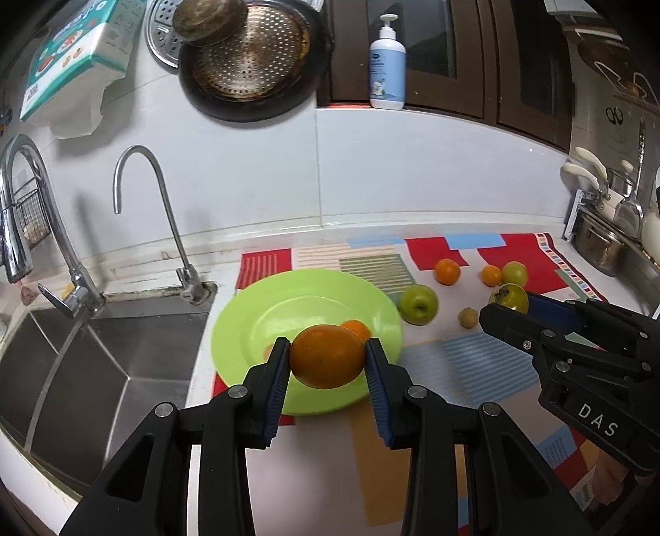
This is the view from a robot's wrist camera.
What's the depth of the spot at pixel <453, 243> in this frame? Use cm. 44.4
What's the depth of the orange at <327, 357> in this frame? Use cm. 10.5
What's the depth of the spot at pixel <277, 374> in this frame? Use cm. 9.1
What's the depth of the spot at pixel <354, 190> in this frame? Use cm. 41.1
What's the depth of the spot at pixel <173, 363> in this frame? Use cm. 41.4
